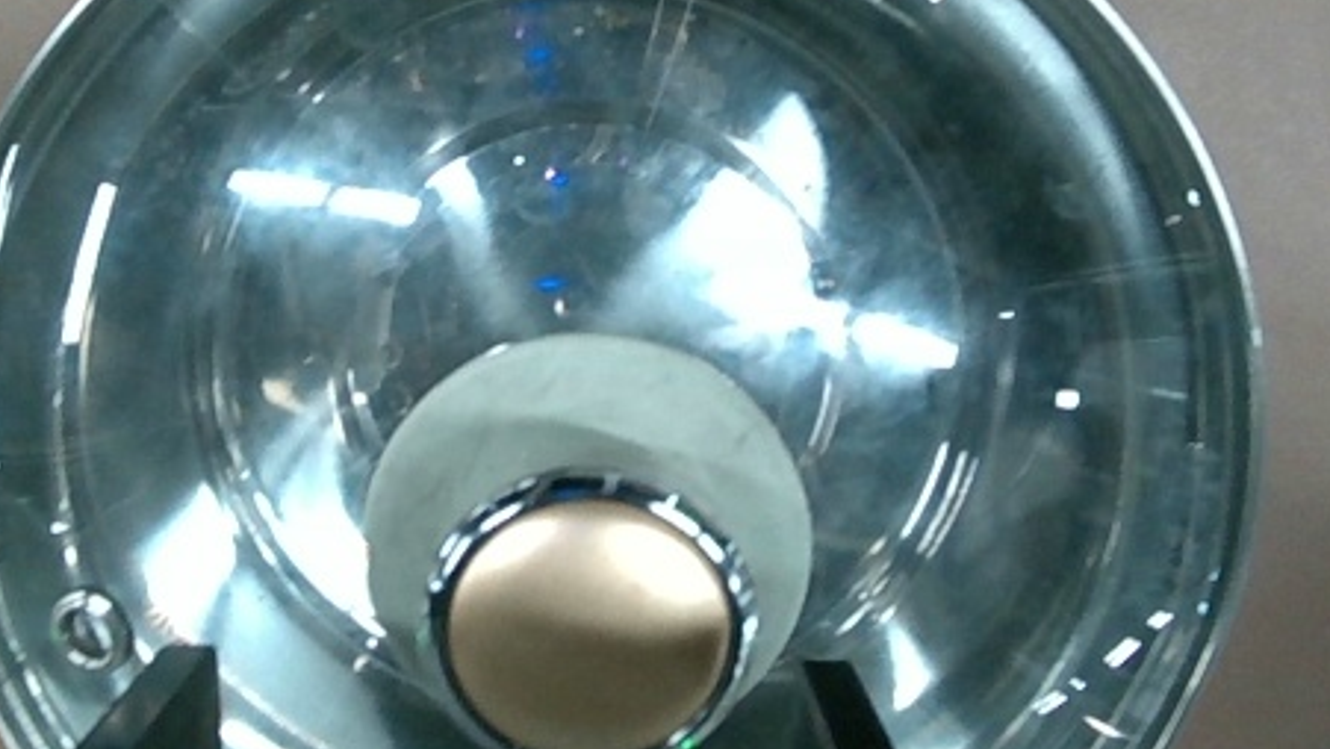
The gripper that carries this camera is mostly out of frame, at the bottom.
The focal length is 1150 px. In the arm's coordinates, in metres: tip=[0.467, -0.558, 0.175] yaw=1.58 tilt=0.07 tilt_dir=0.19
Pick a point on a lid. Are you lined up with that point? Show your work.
Lid: pixel (600, 258)
Spot straight below the gripper: (506, 730)
Gap right in the image ≈ 0.018 m
Gap up in the image ≈ 0.060 m
Image right, in the arm's axes = (cos(yaw), sin(yaw)) = (cos(1.58), sin(1.58)) = (-0.009, 1.000)
Image up, in the arm's axes = (-sin(yaw), cos(yaw)) = (-1.000, -0.009)
Move = gap right * image right + gap up * image up = 0.018 * (-0.009, 1.000) + 0.060 * (-1.000, -0.009) = (-0.060, 0.017) m
Goal = tip + move = (0.467, -0.558) + (-0.060, 0.017) = (0.407, -0.541) m
Distance to move = sqrt((-0.060)^2 + 0.017^2) = 0.062 m
Lined up (within 0.02 m)? 0.062 >= 0.02, so no
